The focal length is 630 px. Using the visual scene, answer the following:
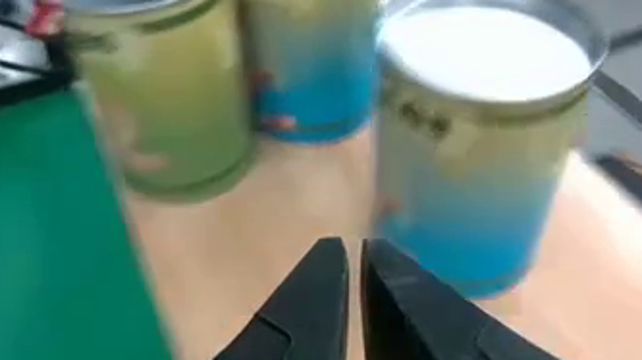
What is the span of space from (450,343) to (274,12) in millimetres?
202

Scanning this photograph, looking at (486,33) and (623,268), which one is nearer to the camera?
(486,33)

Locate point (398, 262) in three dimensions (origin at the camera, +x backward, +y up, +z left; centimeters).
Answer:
(-9.4, -1.2, -1.1)

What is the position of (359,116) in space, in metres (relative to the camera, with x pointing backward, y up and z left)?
(-0.301, 0.030, -0.018)

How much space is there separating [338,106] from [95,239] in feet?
0.81

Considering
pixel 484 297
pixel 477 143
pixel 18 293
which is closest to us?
pixel 477 143

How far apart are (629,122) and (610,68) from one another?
24.7cm

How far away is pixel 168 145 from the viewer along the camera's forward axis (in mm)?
250

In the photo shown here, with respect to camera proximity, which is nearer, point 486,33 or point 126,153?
point 486,33

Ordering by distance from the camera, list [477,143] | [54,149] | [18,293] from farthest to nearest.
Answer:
[54,149] > [18,293] > [477,143]

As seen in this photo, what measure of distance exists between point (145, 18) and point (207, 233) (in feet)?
0.32

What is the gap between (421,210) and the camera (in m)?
0.21

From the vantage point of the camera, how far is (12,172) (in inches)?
19.68

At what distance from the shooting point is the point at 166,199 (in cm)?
27.5

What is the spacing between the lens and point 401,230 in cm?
22.6

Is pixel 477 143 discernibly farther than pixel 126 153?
No

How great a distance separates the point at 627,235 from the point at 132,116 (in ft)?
0.67

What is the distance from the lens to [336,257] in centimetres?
9.7

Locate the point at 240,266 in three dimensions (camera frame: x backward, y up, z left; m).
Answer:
(-0.256, -0.035, 0.033)

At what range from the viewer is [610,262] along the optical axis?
250 mm

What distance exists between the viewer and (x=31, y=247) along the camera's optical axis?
44.6cm

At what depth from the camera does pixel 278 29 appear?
0.26 m

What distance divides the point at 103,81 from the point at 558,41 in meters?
0.16
